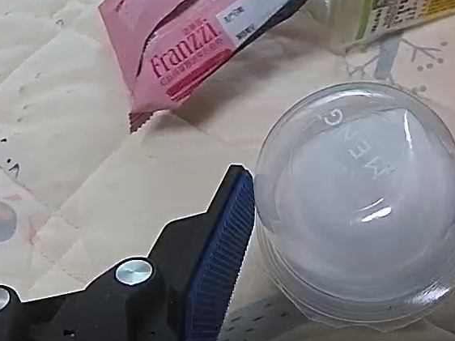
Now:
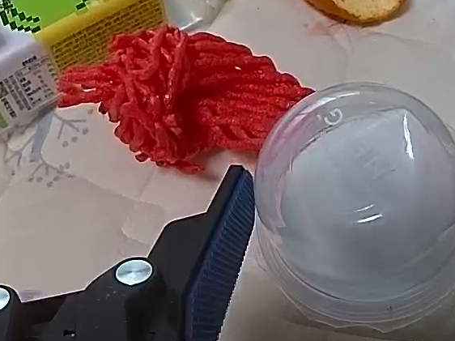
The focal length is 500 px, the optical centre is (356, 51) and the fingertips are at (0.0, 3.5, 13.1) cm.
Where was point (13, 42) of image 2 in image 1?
out of view
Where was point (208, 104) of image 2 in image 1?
out of view
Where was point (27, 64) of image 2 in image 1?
out of view
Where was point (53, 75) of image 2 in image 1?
[425, 0]
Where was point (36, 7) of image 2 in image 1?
out of view
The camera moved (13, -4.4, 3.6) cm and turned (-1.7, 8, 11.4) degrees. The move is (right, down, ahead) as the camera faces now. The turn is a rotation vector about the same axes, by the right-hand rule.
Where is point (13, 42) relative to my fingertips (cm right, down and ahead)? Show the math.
In image 1: out of view, so can't triangulate
Depth by eye ≈ 17.6 cm
Right of the camera ≈ -14.6 cm
Down from the camera ≈ -0.4 cm
From the fingertips = (right, down, depth) - fingertips = (-14.6, -0.4, 17.6) - (0.0, 3.5, 13.1) = (-14.6, -3.9, 4.5) cm
Between the fingers? no
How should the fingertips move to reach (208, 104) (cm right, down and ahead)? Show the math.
In image 1: out of view, so can't triangulate
Depth by eye ≈ 18.6 cm
Right of the camera ≈ -5.7 cm
Down from the camera ≈ 2.0 cm
From the fingertips = (right, down, depth) - fingertips = (-5.7, 2.0, 18.6) - (0.0, 3.5, 13.1) = (-5.7, -1.5, 5.5) cm
Between the fingers? no
